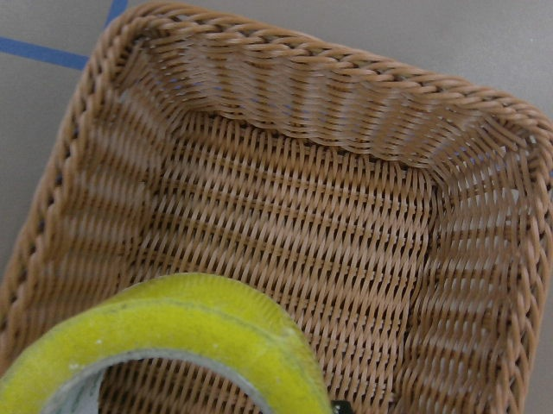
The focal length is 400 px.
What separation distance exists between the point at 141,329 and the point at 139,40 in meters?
0.159

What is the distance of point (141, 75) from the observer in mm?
217

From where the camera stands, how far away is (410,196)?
254mm

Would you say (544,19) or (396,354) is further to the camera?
(544,19)

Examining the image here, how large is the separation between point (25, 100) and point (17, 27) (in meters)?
0.052

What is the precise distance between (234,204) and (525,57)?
22.9 cm

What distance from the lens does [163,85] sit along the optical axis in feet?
0.758

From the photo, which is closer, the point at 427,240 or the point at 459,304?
the point at 459,304

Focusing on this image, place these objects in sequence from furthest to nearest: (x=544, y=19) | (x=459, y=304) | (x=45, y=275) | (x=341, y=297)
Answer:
(x=544, y=19)
(x=341, y=297)
(x=459, y=304)
(x=45, y=275)

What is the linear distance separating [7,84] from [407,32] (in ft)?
0.885

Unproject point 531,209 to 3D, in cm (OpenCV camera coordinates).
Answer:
(12.9, 0.0, 20.1)

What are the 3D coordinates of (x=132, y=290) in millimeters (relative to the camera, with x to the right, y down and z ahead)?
(-45, 25, 125)

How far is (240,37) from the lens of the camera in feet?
0.655

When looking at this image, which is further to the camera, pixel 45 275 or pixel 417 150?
pixel 417 150

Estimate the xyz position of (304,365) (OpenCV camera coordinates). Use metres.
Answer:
(0.008, 0.045, 0.115)

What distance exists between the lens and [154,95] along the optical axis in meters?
0.231

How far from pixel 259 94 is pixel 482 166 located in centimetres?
13.5

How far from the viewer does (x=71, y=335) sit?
11.0cm

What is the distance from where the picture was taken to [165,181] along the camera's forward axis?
0.245 meters

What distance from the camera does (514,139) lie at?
0.211 meters

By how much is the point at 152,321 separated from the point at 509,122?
7.77 inches

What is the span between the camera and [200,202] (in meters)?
0.244

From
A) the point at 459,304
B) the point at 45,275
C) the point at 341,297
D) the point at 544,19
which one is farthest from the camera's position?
the point at 544,19
